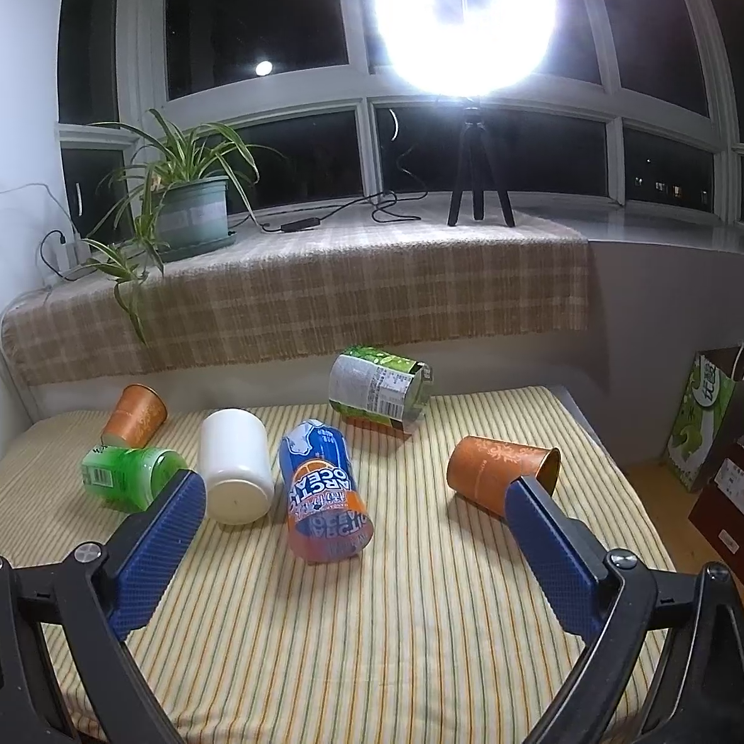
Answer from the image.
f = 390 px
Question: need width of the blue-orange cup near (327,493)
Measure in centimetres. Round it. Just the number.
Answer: 6

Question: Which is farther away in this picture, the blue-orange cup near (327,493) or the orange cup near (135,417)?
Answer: orange cup

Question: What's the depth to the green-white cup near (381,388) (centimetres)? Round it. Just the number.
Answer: 40

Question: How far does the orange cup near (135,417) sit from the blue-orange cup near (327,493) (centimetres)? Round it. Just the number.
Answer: 29

